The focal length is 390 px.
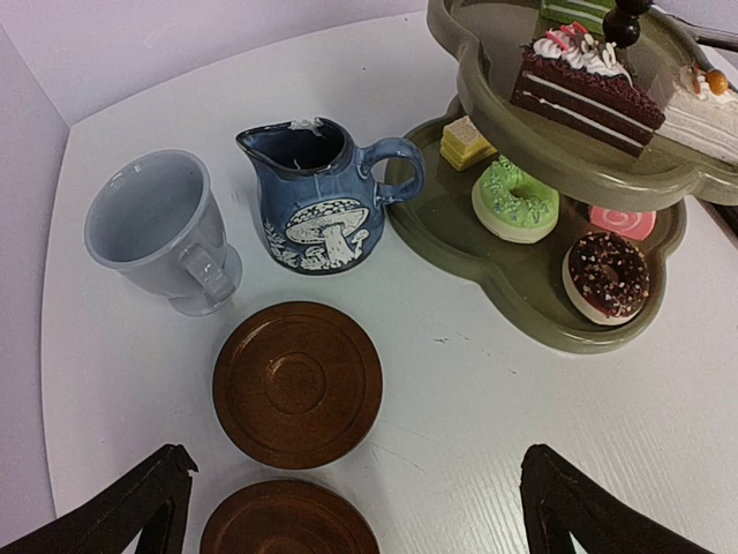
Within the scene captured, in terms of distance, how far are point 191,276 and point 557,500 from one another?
20.5 centimetres

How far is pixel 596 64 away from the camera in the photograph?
0.14 metres

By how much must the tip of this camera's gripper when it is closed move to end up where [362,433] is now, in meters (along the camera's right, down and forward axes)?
(0.003, 0.045, 0.129)

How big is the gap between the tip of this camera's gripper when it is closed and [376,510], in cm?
14.3

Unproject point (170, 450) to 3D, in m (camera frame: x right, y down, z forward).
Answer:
(-0.048, 0.046, 0.085)

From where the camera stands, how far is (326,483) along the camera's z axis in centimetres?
21.3

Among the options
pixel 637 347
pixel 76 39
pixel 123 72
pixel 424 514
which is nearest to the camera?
pixel 424 514

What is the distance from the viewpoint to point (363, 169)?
23.9 cm

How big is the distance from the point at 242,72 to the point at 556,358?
1.455ft

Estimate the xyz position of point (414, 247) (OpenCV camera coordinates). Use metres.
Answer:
(0.041, -0.017, 0.284)

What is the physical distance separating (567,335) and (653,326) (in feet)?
0.29

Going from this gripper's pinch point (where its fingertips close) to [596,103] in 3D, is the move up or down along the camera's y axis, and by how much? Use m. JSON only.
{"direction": "up", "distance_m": 0.128}

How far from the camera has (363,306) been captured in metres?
0.27

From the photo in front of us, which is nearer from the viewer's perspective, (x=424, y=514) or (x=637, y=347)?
(x=424, y=514)

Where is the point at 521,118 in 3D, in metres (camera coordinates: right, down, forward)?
(0.077, -0.072, 0.166)

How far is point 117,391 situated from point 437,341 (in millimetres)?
237

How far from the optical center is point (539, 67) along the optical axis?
0.15 m

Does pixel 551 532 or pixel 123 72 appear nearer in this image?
pixel 551 532

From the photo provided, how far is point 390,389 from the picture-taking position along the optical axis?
0.24 metres

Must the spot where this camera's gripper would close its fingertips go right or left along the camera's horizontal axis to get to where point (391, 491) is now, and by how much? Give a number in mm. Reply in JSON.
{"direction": "right", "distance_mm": 20}

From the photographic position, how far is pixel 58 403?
0.793 ft

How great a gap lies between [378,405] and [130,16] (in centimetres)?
50.4

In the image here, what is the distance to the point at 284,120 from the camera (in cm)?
36.6

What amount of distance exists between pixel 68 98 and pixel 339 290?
0.47 metres

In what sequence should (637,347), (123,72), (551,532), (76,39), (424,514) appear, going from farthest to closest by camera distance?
(123,72) > (76,39) > (637,347) > (424,514) > (551,532)

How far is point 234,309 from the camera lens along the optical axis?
27.3 centimetres

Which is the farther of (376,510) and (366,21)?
(366,21)
